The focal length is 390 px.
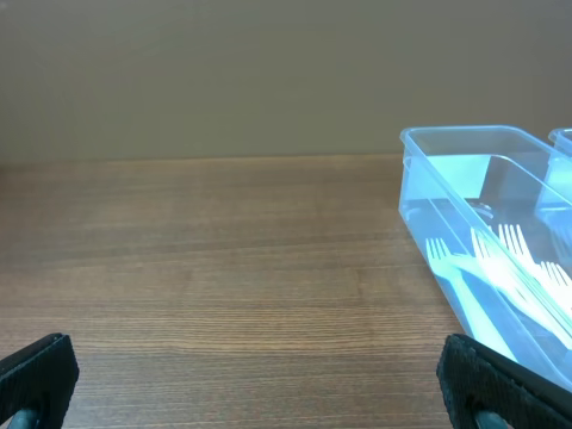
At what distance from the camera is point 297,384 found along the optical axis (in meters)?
0.280

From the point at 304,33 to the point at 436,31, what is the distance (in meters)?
0.181

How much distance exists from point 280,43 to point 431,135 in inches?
9.77

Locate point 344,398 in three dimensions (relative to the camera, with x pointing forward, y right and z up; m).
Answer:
(0.271, 0.041, -0.128)

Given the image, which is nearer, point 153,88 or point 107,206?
point 107,206

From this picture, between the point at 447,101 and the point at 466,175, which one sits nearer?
the point at 466,175

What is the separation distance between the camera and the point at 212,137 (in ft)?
2.009

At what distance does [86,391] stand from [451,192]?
324mm

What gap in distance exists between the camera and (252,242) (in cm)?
42.8

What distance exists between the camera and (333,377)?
286 millimetres

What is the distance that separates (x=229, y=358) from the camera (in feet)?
0.976

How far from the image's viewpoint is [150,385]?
27.6 cm

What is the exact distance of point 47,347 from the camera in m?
0.080

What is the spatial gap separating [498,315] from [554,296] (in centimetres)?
11.0

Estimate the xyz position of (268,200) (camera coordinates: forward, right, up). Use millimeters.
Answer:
(505, -23, 18)

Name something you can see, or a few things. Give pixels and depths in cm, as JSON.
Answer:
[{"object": "plain wall", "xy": [236, 72], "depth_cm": 55.9}]

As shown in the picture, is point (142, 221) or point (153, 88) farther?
point (153, 88)

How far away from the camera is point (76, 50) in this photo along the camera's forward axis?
1.746ft
